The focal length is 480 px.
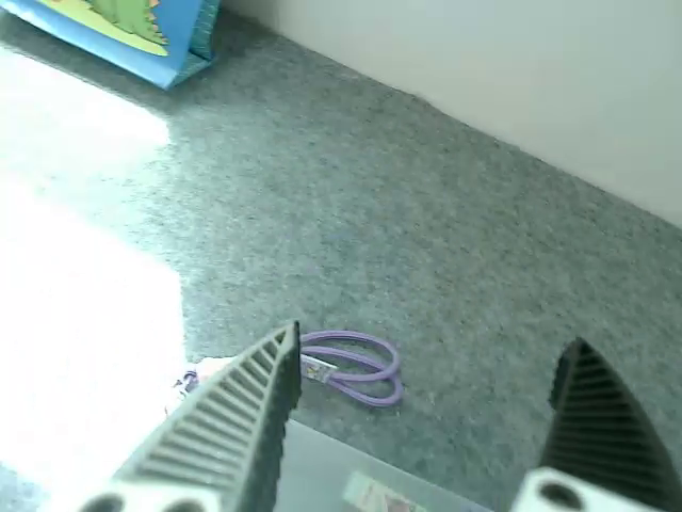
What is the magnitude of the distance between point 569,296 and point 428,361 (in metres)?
0.145

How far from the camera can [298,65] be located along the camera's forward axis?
49.6 centimetres

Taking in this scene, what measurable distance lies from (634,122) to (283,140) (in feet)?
1.027

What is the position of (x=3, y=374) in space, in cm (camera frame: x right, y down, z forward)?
(-18.7, 6.6, 26.8)

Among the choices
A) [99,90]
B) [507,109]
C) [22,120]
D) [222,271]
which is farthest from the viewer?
[507,109]

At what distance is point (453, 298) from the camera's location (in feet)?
1.201

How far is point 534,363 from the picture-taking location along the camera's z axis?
0.348 meters

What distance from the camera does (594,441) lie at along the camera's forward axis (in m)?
0.086

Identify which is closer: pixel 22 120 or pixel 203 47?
pixel 22 120

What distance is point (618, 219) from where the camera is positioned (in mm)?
463

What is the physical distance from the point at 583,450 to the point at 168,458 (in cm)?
7.2

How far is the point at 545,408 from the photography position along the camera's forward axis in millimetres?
330

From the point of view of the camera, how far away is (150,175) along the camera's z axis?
0.372 metres

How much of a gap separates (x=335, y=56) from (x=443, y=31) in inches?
4.70

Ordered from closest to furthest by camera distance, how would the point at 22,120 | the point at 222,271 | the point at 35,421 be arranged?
the point at 35,421
the point at 222,271
the point at 22,120

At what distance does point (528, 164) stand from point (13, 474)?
1.549 ft

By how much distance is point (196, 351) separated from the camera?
11.80 inches

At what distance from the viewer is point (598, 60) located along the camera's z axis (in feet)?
1.344

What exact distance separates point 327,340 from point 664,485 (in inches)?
10.11

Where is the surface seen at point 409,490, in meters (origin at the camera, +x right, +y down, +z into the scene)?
(0.040, 0.135, 0.281)

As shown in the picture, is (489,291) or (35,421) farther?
(489,291)

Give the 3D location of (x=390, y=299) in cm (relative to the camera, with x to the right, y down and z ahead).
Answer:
(3.7, 3.1, 35.3)

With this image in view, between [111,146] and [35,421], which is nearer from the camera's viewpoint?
[35,421]
